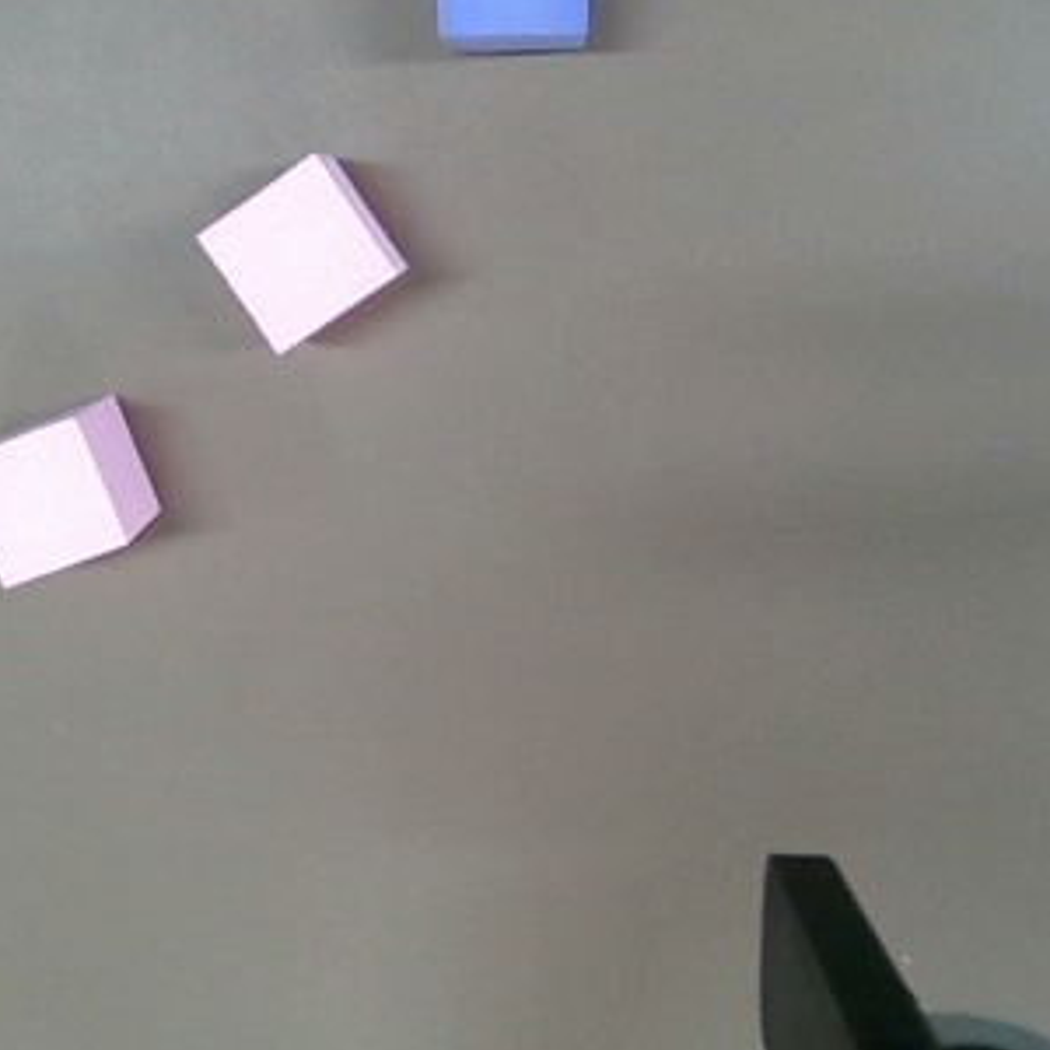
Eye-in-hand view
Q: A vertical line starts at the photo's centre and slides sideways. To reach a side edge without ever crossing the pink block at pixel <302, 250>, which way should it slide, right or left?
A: Right.
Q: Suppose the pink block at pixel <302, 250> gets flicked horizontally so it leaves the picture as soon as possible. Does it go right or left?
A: Left.
